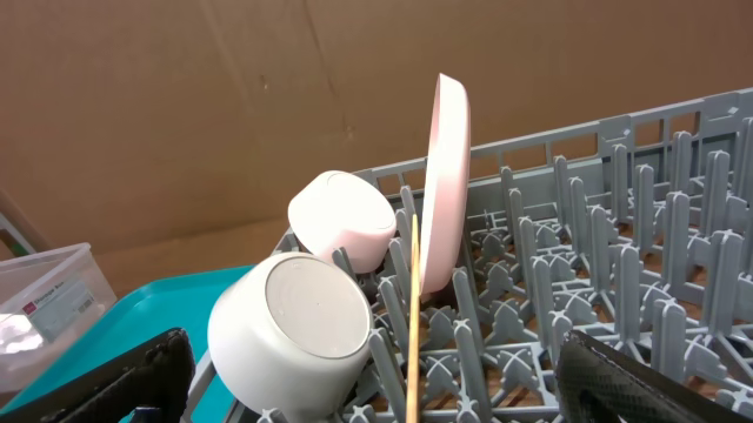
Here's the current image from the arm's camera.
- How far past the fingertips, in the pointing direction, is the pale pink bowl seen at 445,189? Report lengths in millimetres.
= 150
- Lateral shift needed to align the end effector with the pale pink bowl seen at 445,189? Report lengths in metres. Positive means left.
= -0.044
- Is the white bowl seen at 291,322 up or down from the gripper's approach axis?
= down
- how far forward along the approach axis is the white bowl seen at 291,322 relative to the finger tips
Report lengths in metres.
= 0.114
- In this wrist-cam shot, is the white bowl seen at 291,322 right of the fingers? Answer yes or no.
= No.
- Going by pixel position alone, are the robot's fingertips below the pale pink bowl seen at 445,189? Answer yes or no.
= Yes.
